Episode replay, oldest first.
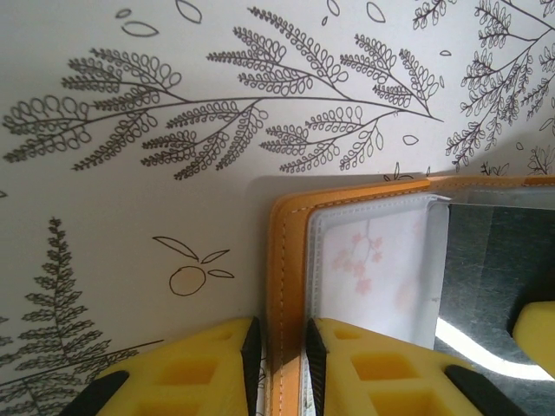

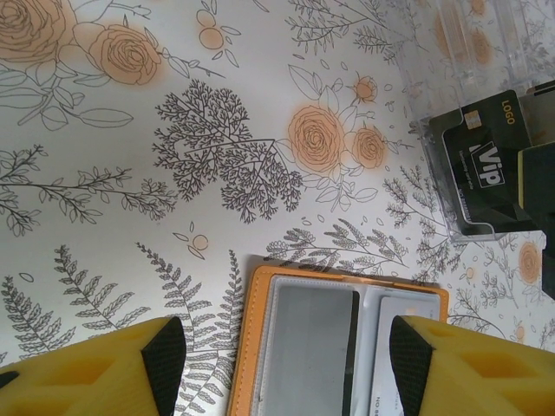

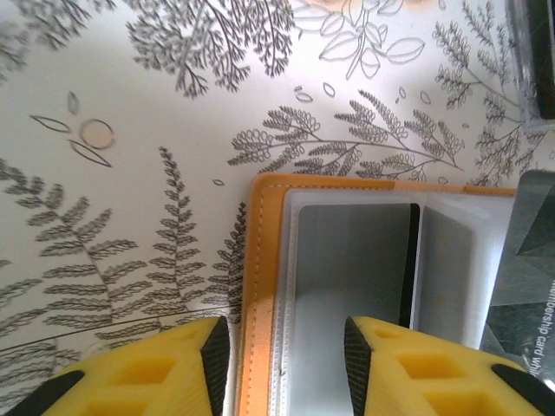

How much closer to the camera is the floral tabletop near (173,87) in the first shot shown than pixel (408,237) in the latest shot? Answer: 5.3 centimeters
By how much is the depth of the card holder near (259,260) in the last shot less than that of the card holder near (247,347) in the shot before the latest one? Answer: 6.2 centimeters
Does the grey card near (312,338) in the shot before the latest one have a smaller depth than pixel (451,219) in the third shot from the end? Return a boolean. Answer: false
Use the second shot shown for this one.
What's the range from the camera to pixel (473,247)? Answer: 27.3 centimeters
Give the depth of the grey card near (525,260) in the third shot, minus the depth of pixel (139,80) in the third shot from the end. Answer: 2.8 centimeters
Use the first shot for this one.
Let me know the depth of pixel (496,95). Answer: 11.6 centimeters
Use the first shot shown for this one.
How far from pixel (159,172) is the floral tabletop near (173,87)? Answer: 1.8 centimeters
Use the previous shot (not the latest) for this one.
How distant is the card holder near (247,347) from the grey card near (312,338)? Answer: 3.6 centimeters
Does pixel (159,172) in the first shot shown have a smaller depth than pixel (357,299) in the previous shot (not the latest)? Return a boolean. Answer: true
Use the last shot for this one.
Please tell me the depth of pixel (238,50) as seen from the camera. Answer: 9.7 centimeters
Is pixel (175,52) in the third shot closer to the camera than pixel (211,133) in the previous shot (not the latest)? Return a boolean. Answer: true
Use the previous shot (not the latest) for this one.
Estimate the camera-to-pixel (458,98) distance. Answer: 27.4 centimeters
